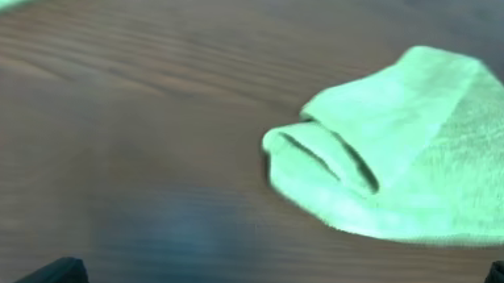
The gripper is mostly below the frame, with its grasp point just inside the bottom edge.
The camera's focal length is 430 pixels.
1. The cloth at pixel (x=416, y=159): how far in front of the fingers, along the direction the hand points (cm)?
23.7 cm
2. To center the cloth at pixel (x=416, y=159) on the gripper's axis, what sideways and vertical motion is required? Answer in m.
0.113 m to the right, then 0.106 m down
